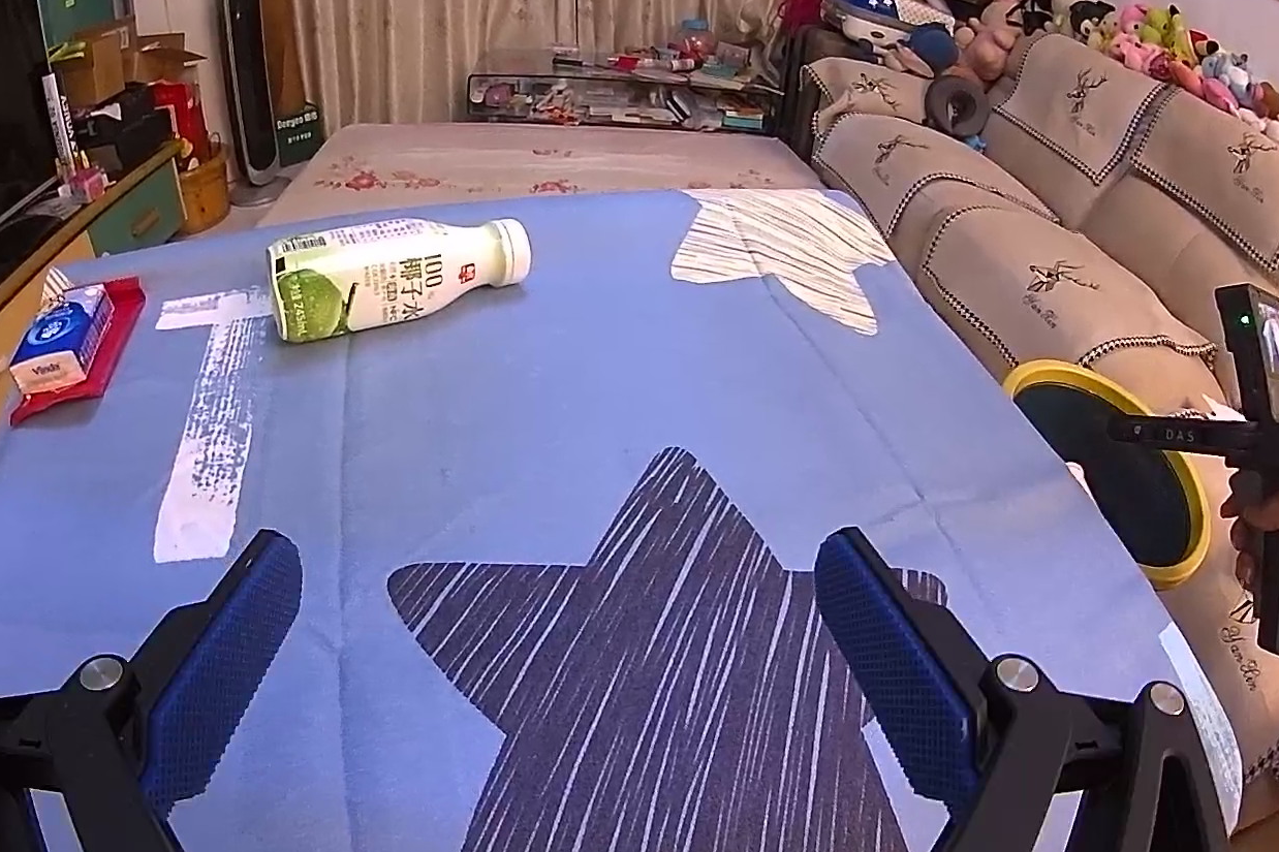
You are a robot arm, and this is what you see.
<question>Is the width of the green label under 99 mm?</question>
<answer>Yep</answer>
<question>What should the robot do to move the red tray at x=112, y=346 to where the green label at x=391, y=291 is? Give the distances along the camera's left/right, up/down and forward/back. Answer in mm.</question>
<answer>right by 188, then up by 28, then forward by 8</answer>
